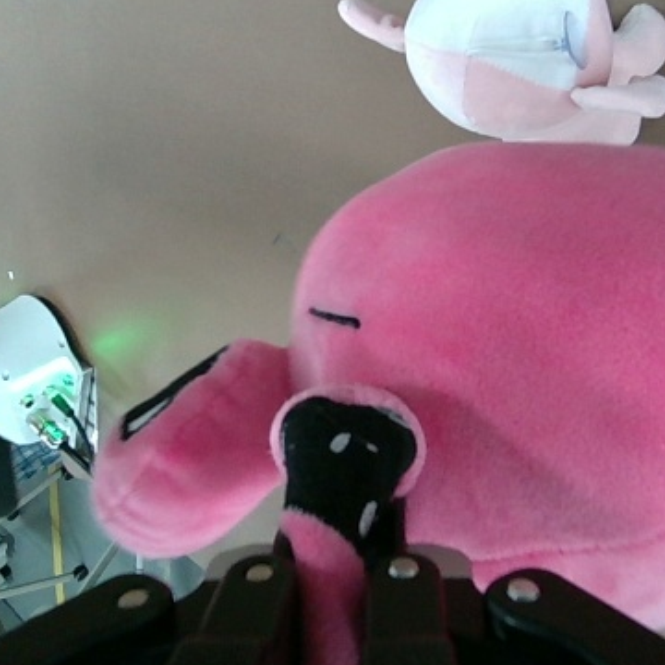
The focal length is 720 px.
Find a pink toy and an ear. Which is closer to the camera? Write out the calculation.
Pink toy: at (508, 41), depth ≈ 32.5 cm
Ear: at (183, 466), depth ≈ 15.8 cm
Compare the depths: 15.8 < 32.5
Closer to the camera: ear
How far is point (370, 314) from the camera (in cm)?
16.8
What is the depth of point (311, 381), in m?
0.170
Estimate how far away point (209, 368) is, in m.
0.173
